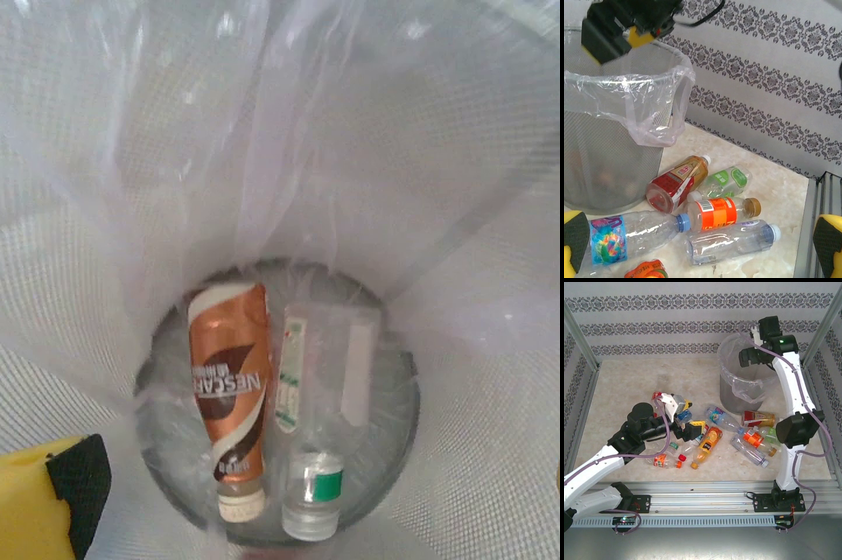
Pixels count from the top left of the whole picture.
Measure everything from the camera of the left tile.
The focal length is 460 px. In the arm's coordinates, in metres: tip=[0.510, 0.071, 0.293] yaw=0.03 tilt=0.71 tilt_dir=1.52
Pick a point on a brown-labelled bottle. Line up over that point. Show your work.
Brown-labelled bottle: pixel (229, 408)
Going straight down, the gripper lands at: (307, 421)
Offset right in the picture ≈ -0.054 m
Offset up in the picture ≈ 0.010 m
Picture right, in the arm's axes = (cos(yaw), sin(yaw)) = (cos(0.03), sin(0.03)) = (1.000, 0.030)
Picture up, in the arm's axes = (-sin(yaw), cos(yaw)) = (-0.030, 1.000)
Move = offset right · picture right + offset up · picture up = -0.054 · (1.000, 0.030) + 0.010 · (-0.030, 1.000) = (-0.054, 0.008) m
Goal = tip + move = (0.510, 0.071) + (-0.054, 0.008) = (0.456, 0.079) m
Distance to move = √((-0.054)² + 0.008²) = 0.055 m
Lined up already (within 0.02 m)? 0.055 ≥ 0.02, so no
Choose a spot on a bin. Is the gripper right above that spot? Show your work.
Bin: pixel (518, 175)
Going straight down, the gripper lands at: (307, 421)
Offset right in the picture ≈ 0.069 m
Offset up in the picture ≈ 0.088 m
Picture right, in the arm's axes = (cos(yaw), sin(yaw)) = (cos(0.03), sin(0.03)) = (1.000, 0.030)
Picture up, in the arm's axes = (-sin(yaw), cos(yaw)) = (-0.030, 1.000)
Move = offset right · picture right + offset up · picture up = 0.069 · (1.000, 0.030) + 0.088 · (-0.030, 1.000) = (0.066, 0.090) m
Goal = tip + move = (0.510, 0.071) + (0.066, 0.090) = (0.576, 0.161) m
Distance to move = √(0.066² + 0.090²) = 0.112 m
Lined up (within 0.02 m)? 0.112 ≥ 0.02, so no
